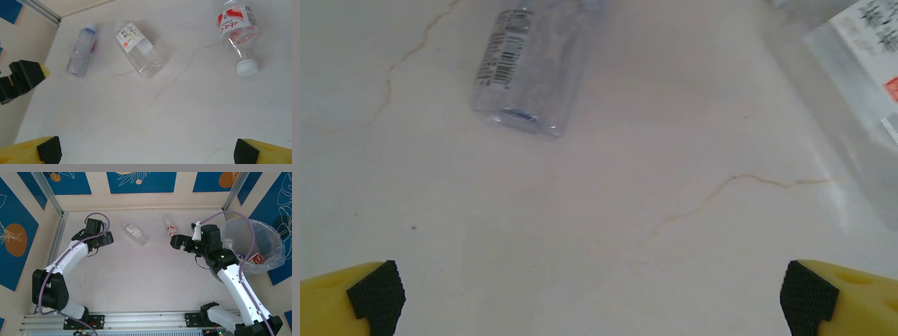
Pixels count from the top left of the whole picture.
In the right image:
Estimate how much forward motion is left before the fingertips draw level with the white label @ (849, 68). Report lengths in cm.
15.0cm or so.

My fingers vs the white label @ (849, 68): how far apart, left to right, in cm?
About 15.2cm right.

